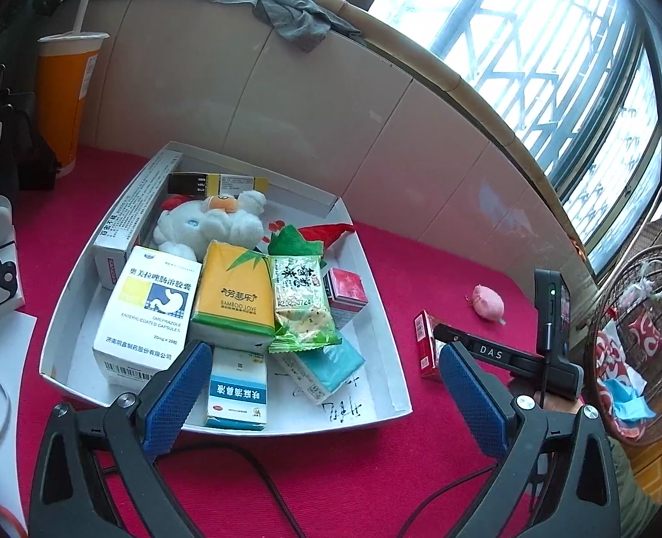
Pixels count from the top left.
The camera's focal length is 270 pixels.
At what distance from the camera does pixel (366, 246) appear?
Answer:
41.5 cm
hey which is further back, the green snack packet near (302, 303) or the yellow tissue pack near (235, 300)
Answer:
the green snack packet
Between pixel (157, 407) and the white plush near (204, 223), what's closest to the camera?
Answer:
pixel (157, 407)
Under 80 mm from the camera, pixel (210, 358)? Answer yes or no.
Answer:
no
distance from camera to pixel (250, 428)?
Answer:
14.2 cm
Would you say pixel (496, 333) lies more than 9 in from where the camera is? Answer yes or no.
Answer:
yes
